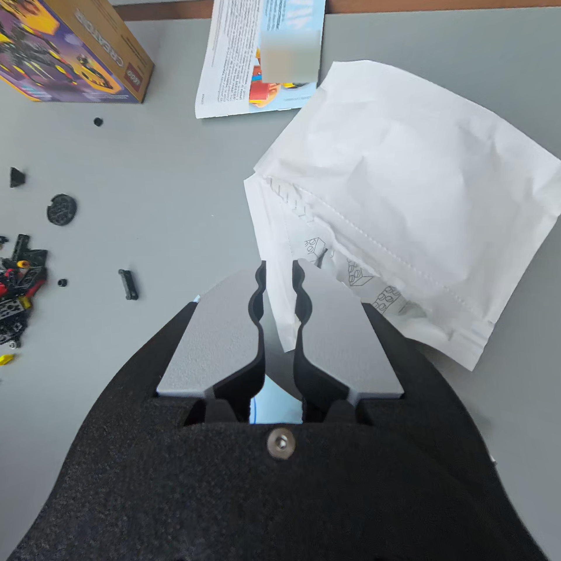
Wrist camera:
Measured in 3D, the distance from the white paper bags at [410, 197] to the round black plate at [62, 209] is 30 centimeters.
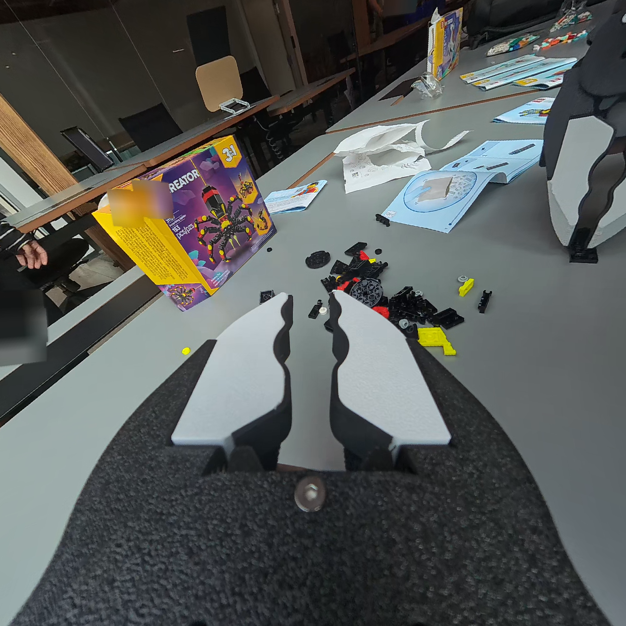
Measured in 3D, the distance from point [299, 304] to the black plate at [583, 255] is 25 centimeters.
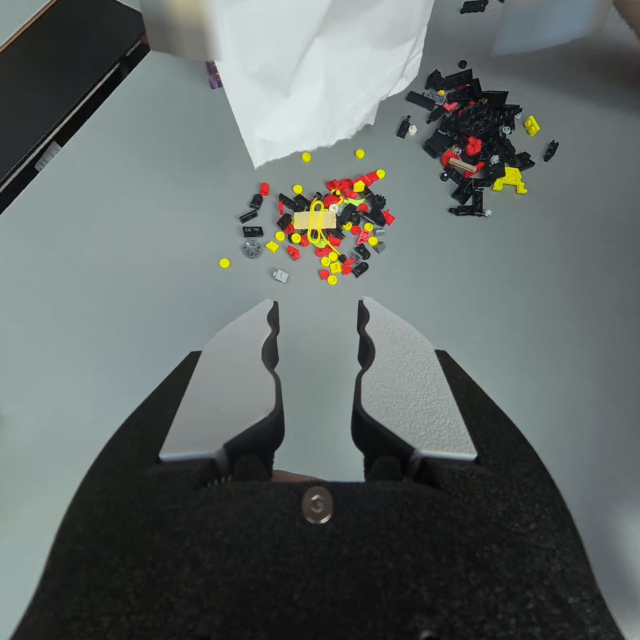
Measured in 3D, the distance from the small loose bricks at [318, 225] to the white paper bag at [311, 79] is 11 centimeters.
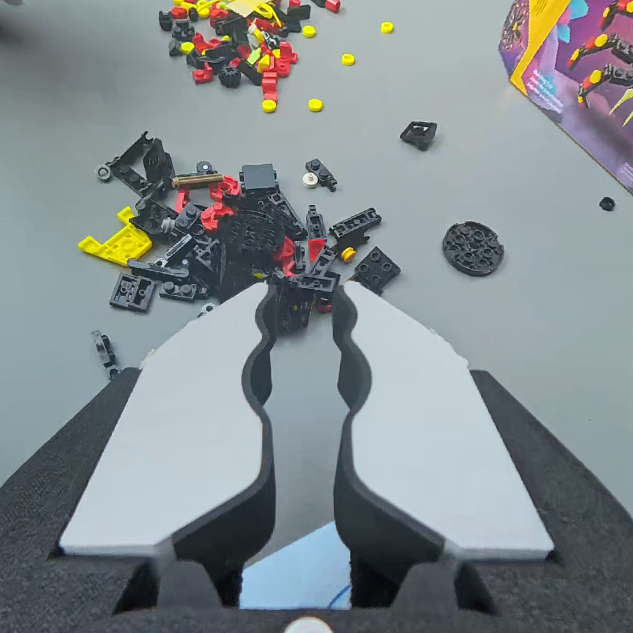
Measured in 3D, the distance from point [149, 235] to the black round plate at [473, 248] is 16 centimeters.
